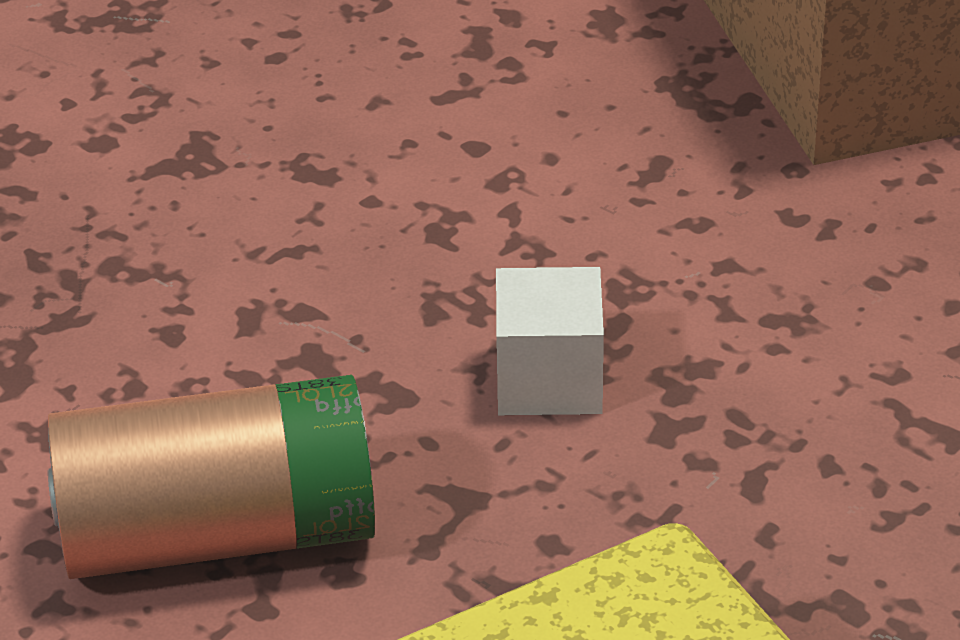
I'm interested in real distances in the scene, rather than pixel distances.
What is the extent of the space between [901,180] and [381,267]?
4.88 inches

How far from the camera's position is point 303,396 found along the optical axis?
0.539 meters

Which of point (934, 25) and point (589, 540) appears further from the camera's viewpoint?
point (934, 25)

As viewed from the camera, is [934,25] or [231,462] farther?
[934,25]

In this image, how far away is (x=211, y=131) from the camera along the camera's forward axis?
661 millimetres

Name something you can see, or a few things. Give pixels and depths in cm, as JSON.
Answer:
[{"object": "cube", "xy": [549, 341], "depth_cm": 56.9}]

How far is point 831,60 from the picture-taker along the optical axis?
62.8 centimetres

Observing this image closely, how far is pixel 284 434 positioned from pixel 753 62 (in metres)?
0.194

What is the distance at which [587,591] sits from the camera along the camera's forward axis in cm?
49.5

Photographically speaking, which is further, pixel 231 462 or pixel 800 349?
pixel 800 349

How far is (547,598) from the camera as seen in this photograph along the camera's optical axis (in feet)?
1.620

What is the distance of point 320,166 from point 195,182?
3.0 centimetres

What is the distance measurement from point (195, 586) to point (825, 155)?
0.633ft

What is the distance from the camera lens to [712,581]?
19.54 inches

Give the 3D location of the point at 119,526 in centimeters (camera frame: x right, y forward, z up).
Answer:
(-6.9, 52.9, -4.0)

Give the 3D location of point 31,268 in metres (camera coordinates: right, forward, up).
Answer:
(-0.102, 0.623, 0.012)

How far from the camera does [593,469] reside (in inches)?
22.41

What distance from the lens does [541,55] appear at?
0.682 m
